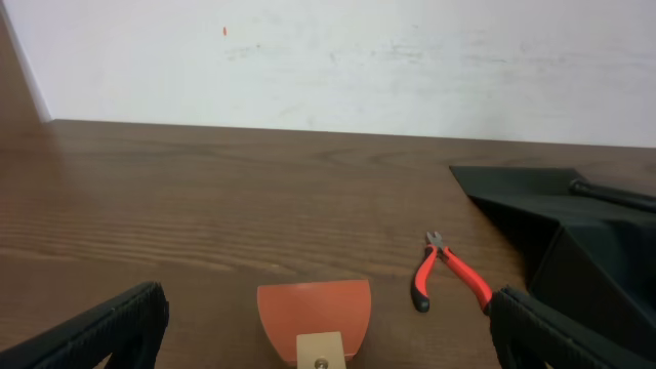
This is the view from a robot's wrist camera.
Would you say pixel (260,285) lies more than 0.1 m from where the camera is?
yes
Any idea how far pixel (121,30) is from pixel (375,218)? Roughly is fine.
0.52 m
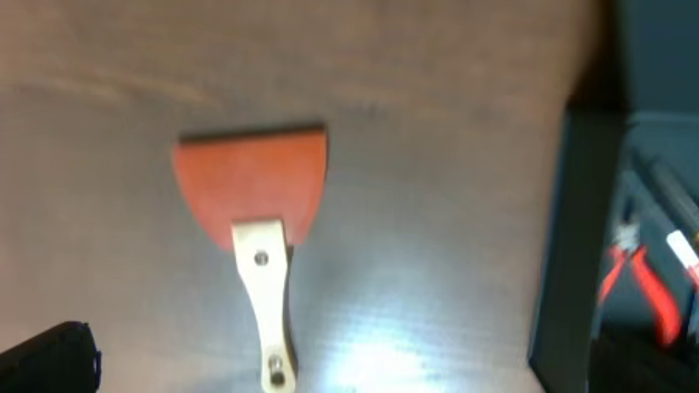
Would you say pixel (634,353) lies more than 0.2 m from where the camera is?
no
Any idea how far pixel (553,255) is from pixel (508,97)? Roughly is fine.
0.11 m
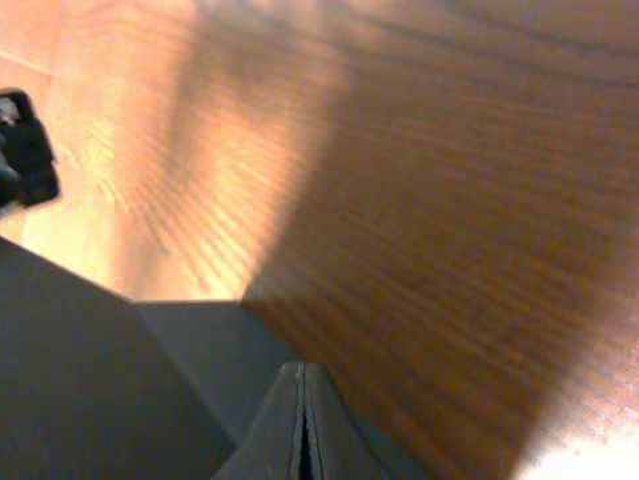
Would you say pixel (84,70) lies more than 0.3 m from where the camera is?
yes
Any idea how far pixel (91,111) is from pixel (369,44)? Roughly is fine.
0.50 m
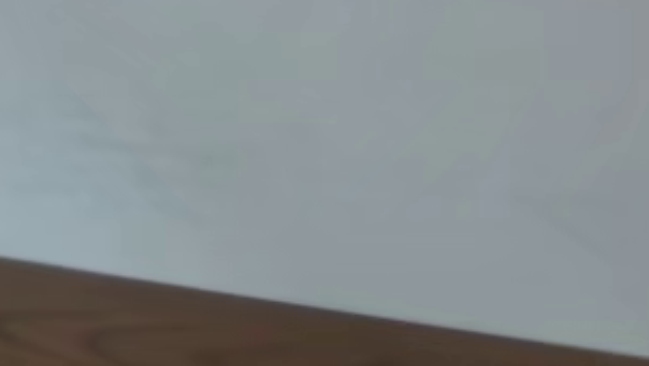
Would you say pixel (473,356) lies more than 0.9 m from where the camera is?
no
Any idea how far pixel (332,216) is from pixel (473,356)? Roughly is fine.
0.19 m
